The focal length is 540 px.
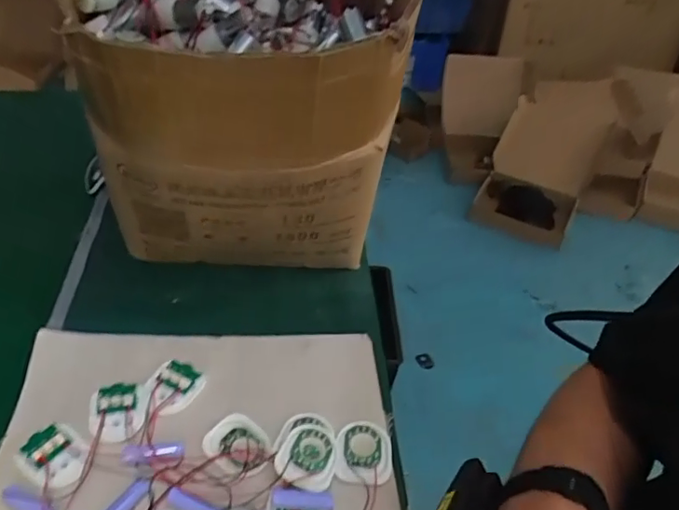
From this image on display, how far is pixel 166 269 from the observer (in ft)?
2.054

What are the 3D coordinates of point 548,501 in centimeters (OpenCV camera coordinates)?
(12.2, 14.5, 32.3)

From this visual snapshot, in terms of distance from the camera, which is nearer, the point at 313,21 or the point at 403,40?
the point at 403,40

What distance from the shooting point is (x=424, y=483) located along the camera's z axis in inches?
59.10

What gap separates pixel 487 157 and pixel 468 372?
3.728 ft

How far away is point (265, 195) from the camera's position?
0.506 m

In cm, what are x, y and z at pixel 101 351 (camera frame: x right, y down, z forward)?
(-24.1, 9.7, 52.8)

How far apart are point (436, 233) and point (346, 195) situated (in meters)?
1.423

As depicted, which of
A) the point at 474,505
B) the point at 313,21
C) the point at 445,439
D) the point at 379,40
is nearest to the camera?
the point at 474,505

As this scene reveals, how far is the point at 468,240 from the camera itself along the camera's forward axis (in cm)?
192.7

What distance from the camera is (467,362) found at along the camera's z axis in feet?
5.376

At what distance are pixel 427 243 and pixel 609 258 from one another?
67.6 centimetres

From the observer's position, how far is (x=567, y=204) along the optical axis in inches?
89.89

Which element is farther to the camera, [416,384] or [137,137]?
[416,384]

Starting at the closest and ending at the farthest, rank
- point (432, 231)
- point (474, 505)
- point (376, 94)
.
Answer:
point (474, 505) < point (376, 94) < point (432, 231)

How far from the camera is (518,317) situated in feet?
5.697

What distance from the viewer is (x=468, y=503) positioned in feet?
1.193

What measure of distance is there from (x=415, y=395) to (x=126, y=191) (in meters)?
1.225

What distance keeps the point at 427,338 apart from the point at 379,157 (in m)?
1.186

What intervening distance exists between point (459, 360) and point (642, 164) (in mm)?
1336

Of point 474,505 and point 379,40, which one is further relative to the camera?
point 379,40

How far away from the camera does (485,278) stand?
1.832m

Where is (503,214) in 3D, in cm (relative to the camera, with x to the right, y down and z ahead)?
(63.2, -15.2, 220.0)
